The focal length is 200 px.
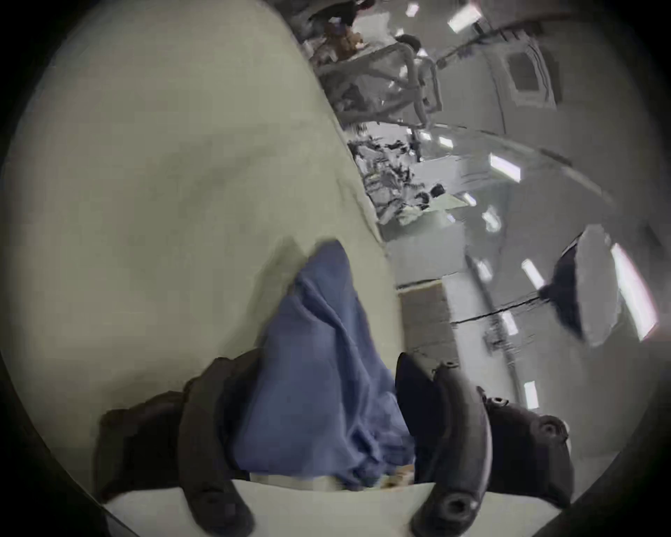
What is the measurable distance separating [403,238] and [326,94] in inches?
109.80

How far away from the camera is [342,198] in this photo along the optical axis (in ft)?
1.347

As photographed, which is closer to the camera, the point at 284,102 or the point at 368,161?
the point at 284,102

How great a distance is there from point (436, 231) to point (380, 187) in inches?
52.66

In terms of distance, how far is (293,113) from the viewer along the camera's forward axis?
0.238m

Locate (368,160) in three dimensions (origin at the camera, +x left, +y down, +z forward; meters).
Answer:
(-0.619, -2.074, 3.405)

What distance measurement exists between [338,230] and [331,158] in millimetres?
214

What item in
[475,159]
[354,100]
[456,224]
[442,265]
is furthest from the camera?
[475,159]

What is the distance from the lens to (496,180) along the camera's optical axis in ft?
14.982

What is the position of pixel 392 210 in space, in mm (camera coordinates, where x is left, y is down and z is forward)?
(-897, -940, 3011)

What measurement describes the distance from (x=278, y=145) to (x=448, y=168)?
6442mm

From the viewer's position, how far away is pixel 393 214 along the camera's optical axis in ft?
10.183

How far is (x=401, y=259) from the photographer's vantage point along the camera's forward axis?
344.2cm

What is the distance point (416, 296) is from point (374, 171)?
118.35 inches

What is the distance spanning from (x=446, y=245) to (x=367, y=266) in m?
3.233

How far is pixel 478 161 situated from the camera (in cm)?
445.2

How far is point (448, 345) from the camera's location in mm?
1015

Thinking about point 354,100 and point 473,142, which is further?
point 473,142

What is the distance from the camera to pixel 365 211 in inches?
30.58

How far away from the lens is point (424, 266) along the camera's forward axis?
343.4cm

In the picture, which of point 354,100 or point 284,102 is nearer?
point 284,102

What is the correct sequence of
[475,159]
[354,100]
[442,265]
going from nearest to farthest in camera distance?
[354,100] → [442,265] → [475,159]

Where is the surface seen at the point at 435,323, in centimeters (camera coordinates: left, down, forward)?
(-64.4, 34.9, 115.3)
